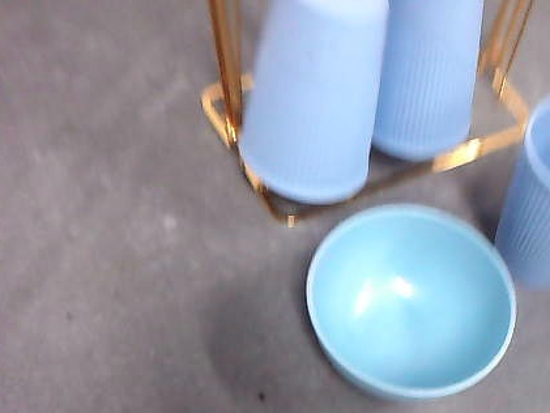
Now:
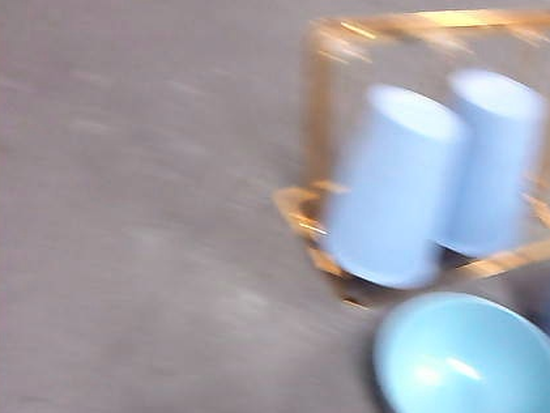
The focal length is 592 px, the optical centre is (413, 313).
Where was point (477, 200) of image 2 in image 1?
[412, 93]
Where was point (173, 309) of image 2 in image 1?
[80, 239]
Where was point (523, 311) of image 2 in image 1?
[473, 214]
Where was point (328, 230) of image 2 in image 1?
[239, 139]
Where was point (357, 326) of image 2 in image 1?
[291, 244]
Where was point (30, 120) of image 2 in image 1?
out of view
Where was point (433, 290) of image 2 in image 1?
[375, 198]
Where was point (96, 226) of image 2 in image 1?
out of view
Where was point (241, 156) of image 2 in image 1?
[148, 48]
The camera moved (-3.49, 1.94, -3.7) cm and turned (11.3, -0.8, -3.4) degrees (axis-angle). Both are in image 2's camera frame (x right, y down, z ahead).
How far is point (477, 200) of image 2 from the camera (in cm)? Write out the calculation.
In image 1: (412, 93)
Lens distortion: small
Corrected for the turn = (412, 93) rotated by (-11.3, 0.8, 3.4) degrees = (429, 219)
Shift in x = 429 - 477 = -48 px
Pixels from centre = 429 - 413 = 16 px
Depth = (focal length · move right - pixels from centre · move ahead) / shift = (592 · (-3.49) - 16 · (-3.7)) / (-48) = (-2066.08 - (-59.2)) / (-48) = -2006.88 / (-48) = 41.8 cm
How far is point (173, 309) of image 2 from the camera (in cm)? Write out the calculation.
In image 1: (80, 239)
Lens distortion: small
Corrected for the turn = (80, 239) rotated by (-11.3, 0.8, 3.4) degrees = (95, 337)
Shift in x = 95 - 173 = -78 px
Pixels from centre = 95 - 413 = -318 px
Depth = (focal length · move right - pixels from centre · move ahead) / shift = (592 · (-3.49) - (-318) · (-3.7)) / (-78) = (-2066.08 - 1176.6) / (-78) = -3242.68 / (-78) = 41.6 cm
